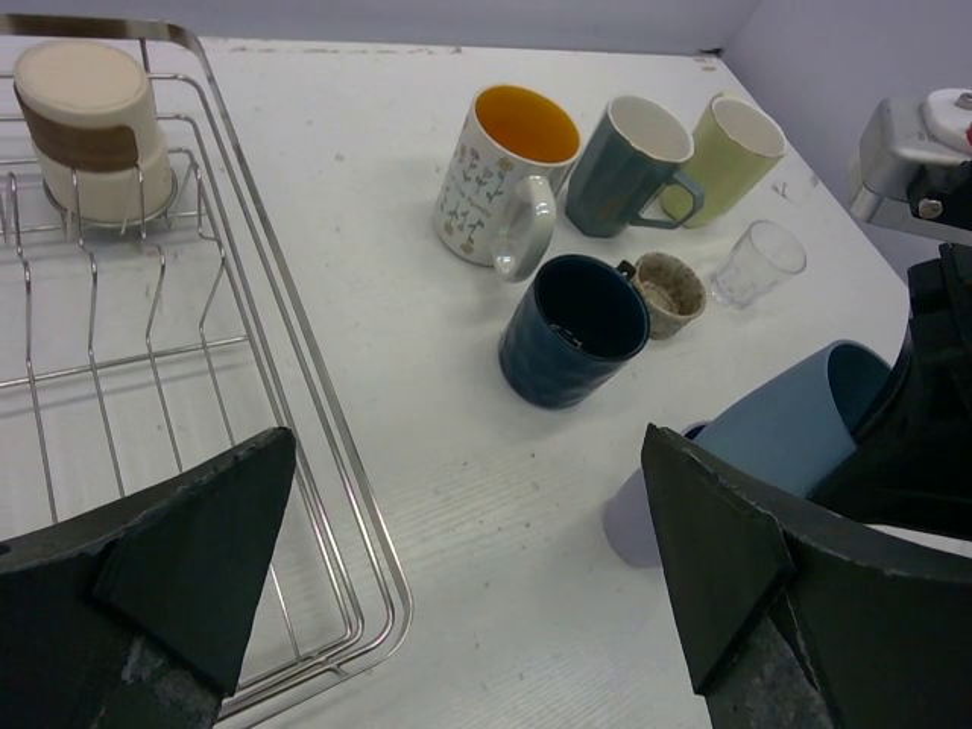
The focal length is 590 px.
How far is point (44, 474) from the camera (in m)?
0.321
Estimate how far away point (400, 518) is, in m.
0.375
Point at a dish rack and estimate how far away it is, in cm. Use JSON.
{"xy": [157, 342], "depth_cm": 38.0}
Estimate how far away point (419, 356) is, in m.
0.440
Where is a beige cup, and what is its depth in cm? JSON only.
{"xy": [85, 99], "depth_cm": 31.8}
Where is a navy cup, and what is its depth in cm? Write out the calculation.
Pixel: (579, 325)
Edge pixels: (512, 387), (632, 267)
Size in the image = √((632 - 512)² + (387 - 267)²) = 170 px
Physical size ≈ 13.1 cm
Depth = focal length · physical size / size in the image = 590 · 13.1 / 170 = 45.5 cm
